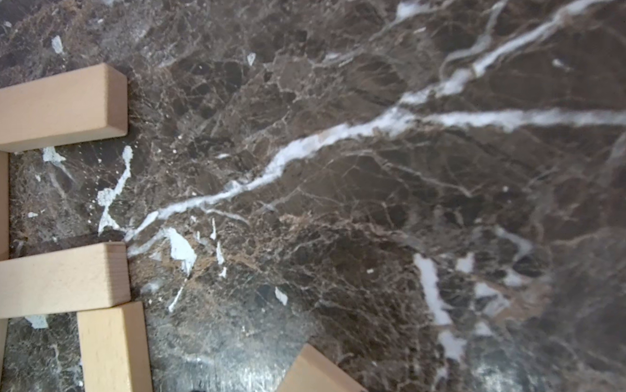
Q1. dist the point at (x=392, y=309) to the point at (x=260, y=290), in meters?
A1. Looks like 0.057 m.

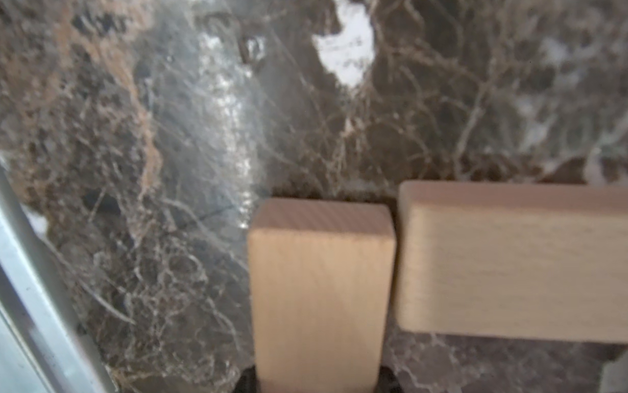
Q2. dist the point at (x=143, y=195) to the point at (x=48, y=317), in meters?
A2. Looks like 0.053 m.

